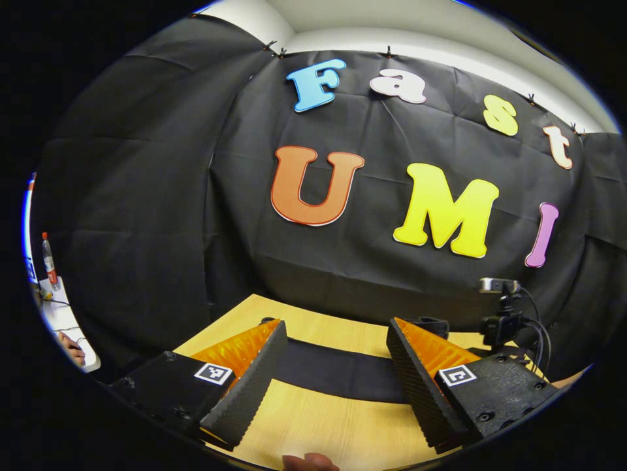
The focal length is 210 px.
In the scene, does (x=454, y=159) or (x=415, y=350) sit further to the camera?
(x=454, y=159)

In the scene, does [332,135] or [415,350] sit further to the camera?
[332,135]

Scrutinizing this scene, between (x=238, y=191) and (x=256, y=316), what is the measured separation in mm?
520

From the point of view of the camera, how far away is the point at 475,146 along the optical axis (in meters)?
0.550

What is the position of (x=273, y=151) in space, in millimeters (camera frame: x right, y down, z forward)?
(-160, -362, 734)

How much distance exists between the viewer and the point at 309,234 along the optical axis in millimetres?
713

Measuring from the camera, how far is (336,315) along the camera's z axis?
706 millimetres

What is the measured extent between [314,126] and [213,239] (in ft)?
2.146

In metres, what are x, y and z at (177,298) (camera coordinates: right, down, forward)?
(-0.593, 0.295, 0.722)

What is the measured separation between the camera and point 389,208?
64.8 cm

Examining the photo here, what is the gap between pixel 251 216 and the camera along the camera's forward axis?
0.759m

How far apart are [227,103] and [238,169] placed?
1.389 ft

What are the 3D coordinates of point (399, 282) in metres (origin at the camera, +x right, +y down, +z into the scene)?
(0.283, 0.178, 0.637)

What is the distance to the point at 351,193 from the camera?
0.678 m

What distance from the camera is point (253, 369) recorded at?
3.09 inches

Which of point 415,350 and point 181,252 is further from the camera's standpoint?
point 181,252

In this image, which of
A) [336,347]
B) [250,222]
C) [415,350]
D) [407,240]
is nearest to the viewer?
[415,350]

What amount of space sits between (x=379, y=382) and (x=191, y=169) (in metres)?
1.014

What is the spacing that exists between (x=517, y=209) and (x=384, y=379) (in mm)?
819

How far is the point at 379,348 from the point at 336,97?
1.031 metres

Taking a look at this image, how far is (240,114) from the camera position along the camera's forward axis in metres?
0.752

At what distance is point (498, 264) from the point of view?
53.4 centimetres

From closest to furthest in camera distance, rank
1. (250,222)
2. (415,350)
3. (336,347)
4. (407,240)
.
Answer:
(415,350), (336,347), (407,240), (250,222)
